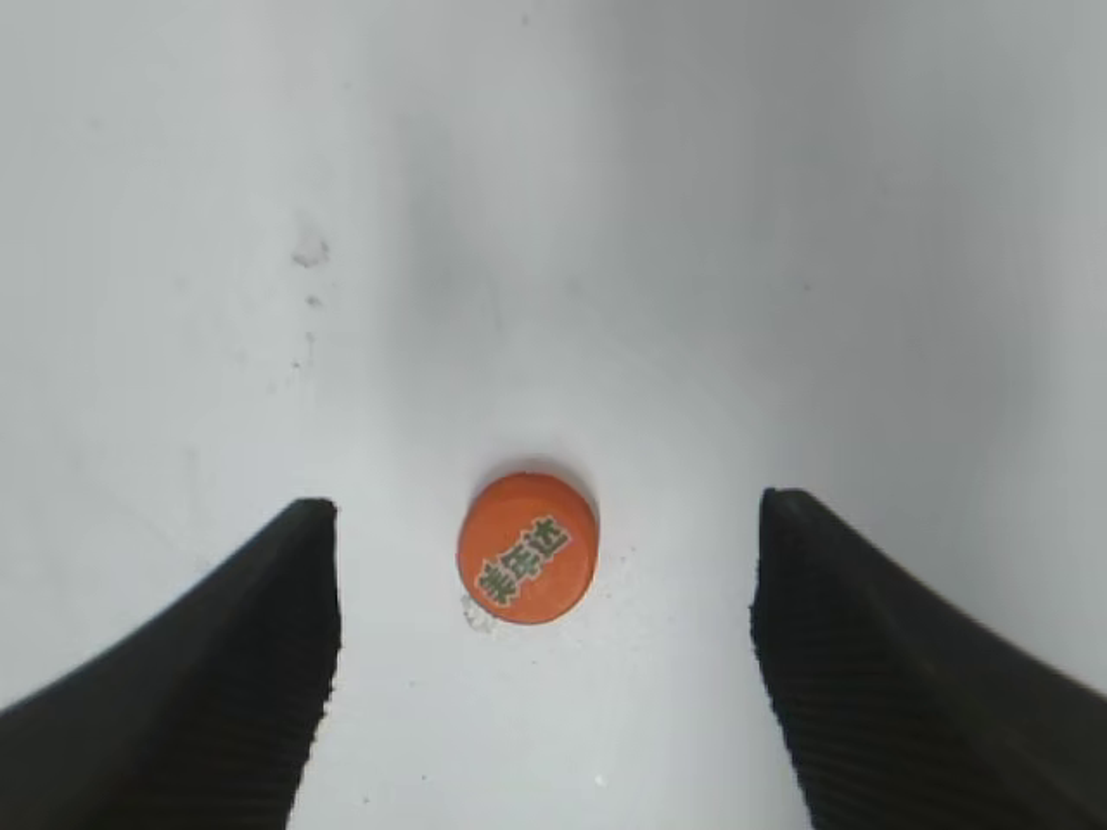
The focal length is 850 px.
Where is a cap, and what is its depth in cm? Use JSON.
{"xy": [528, 543], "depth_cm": 17.0}
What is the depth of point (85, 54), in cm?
16.5
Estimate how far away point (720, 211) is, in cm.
16.1
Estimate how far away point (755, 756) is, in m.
0.187
